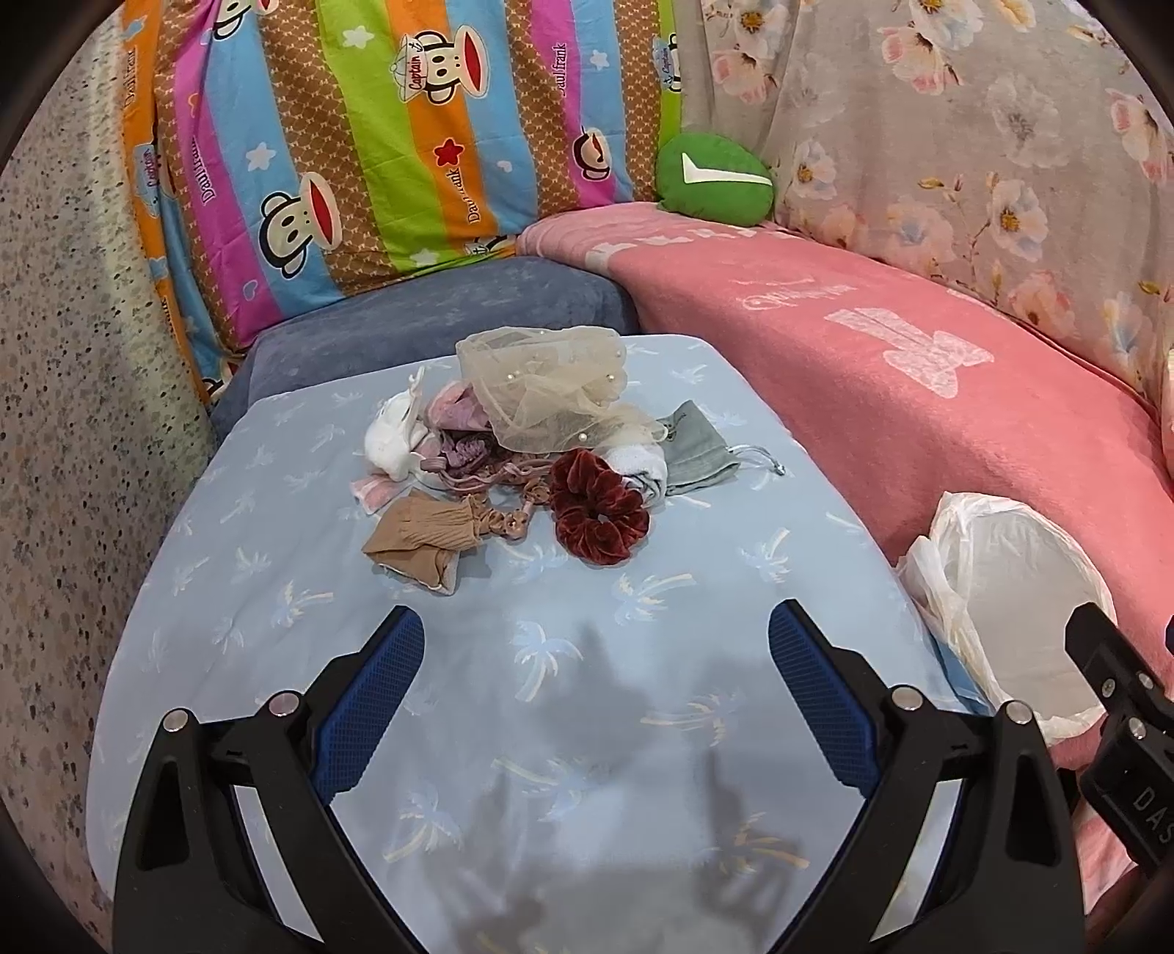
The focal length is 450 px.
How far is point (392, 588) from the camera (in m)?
0.284
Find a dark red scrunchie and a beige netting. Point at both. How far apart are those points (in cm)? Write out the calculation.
Dark red scrunchie: at (599, 505), depth ≈ 29.6 cm
Beige netting: at (551, 392), depth ≈ 29.7 cm
Gap in the image plane ≈ 8.2 cm
Depth gap = 29.7 - 29.6 = 0.1 cm
Distance = √(gap in the image plane² + depth gap²) = √(8.2² + 0.1²) = 8.2 cm
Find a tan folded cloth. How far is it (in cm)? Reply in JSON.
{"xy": [417, 539], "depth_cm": 27.2}
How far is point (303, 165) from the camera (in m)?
0.588
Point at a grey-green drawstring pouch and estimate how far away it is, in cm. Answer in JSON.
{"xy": [698, 452], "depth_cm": 36.1}
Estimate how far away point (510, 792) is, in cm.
18.5
